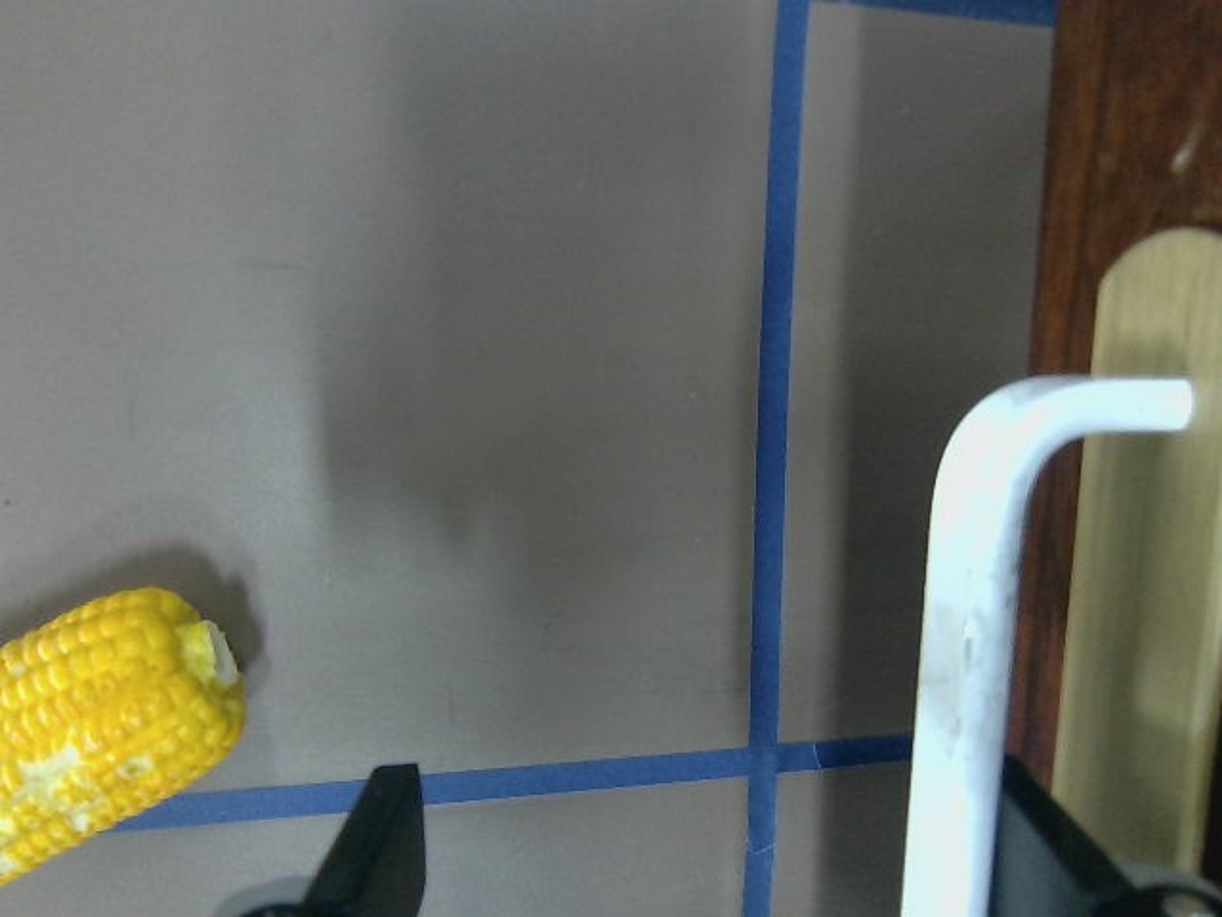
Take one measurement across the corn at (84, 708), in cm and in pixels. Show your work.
True span ≈ 4.9 cm
Endpoints: (42, 628), (138, 810)
Apparent span = √((138 − 42)² + (810 − 628)²) = 206 px
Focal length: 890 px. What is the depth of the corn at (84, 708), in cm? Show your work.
Distance from the camera = focal length × true span / apparent span = 890 × 4.9 / 206 = 21.2 cm
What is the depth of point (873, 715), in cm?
29.7
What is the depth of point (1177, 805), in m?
0.127
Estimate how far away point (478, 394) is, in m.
0.254
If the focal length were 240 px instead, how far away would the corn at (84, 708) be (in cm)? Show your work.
Distance from the camera = focal length × true span / apparent span = 240 × 4.9 / 206 = 5.7 cm
